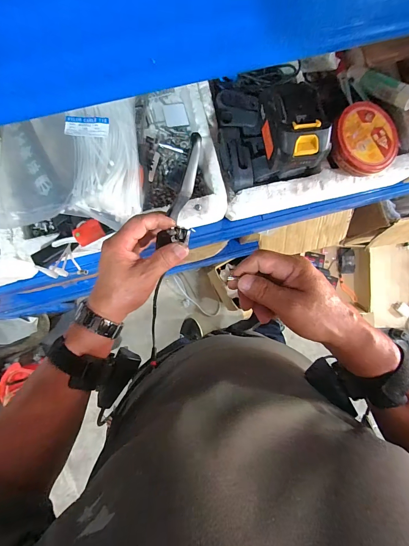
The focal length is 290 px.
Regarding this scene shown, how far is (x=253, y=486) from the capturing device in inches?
7.01

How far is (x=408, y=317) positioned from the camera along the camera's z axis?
1.316 m

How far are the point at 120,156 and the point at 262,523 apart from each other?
42.8cm

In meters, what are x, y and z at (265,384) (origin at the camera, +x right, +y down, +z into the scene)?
(0.064, 0.118, 0.302)

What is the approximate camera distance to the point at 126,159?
418 mm

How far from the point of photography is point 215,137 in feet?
1.432

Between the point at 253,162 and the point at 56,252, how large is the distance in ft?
1.018

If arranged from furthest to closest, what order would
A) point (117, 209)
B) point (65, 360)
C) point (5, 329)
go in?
point (5, 329)
point (117, 209)
point (65, 360)

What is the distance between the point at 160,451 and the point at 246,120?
0.450 m

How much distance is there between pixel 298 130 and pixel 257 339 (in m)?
0.284

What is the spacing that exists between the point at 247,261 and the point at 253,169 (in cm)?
19.5

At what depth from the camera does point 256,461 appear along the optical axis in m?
0.197

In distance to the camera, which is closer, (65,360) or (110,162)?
(65,360)

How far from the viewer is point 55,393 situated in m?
0.302

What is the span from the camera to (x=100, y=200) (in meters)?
0.376

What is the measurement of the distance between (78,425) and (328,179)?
467mm

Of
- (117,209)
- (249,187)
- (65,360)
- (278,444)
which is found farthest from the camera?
(249,187)

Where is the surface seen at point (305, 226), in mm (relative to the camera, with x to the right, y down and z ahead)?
(223, -101, 636)

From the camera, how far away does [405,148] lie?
0.446m

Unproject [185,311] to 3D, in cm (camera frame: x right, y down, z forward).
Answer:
(-8.5, 17.9, 132.2)

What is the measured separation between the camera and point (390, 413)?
0.291 meters

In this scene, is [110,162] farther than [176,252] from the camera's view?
Yes

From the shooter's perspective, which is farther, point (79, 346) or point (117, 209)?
point (117, 209)
